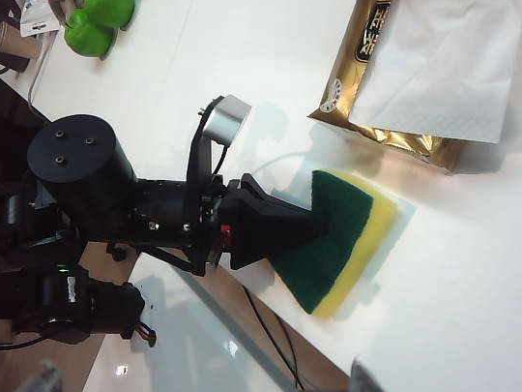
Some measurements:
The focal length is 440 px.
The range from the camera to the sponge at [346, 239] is 323 millimetres.
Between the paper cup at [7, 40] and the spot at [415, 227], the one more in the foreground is the spot at [415, 227].
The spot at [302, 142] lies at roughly 409 millimetres from the camera.
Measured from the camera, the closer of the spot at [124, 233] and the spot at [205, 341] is the spot at [124, 233].
